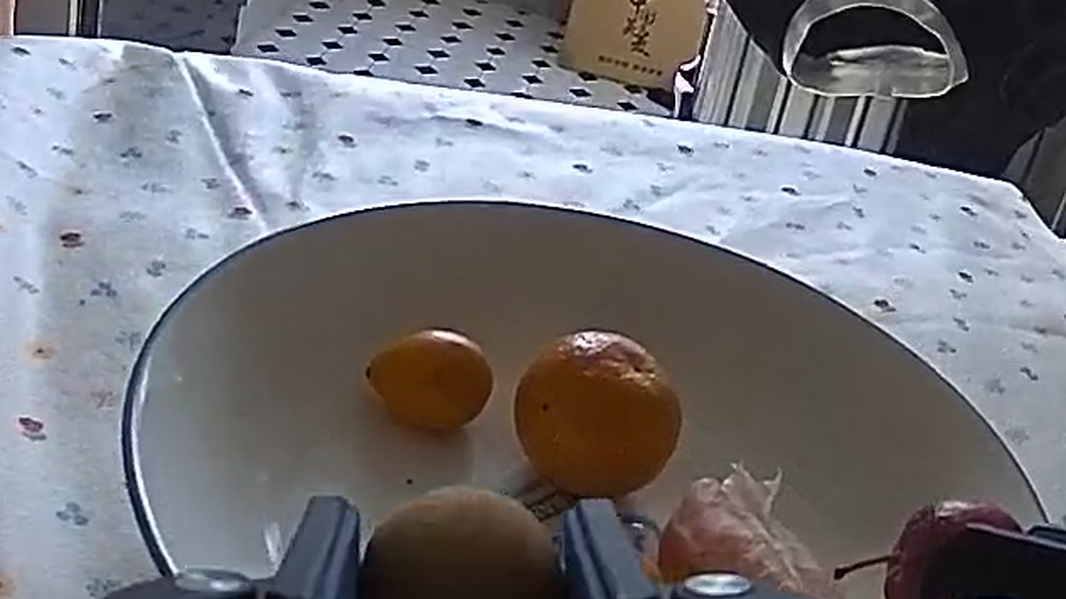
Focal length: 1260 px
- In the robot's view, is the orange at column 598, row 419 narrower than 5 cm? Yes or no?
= yes
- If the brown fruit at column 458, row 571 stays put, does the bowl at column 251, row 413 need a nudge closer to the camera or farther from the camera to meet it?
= closer
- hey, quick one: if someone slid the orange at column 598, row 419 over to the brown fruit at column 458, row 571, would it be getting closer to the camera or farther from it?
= closer
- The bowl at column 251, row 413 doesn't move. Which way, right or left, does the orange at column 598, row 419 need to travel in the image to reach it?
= left
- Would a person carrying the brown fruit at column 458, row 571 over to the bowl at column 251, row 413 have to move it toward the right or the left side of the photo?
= left
